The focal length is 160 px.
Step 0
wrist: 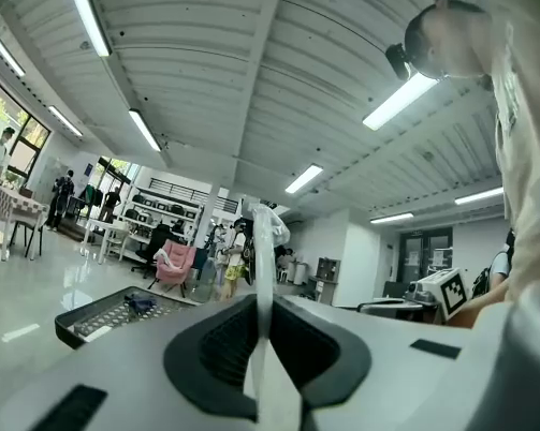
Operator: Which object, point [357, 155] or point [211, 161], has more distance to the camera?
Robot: Point [211, 161].
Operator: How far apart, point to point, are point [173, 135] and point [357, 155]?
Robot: About 11.6 ft.
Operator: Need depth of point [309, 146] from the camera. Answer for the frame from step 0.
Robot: About 8.3 ft.
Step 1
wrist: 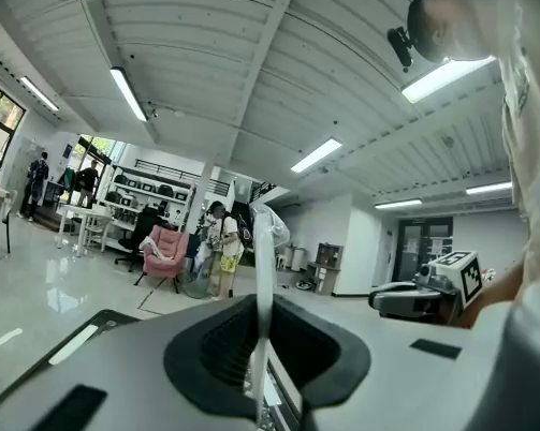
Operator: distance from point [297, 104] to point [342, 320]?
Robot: About 11.1 ft.
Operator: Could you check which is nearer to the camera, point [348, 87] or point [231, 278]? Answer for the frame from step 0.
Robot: Point [348, 87].
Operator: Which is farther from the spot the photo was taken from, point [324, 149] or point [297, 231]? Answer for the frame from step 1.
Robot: Point [297, 231].
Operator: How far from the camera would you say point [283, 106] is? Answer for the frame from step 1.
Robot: About 6.7 ft.
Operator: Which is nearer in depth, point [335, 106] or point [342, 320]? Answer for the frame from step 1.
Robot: Point [335, 106].
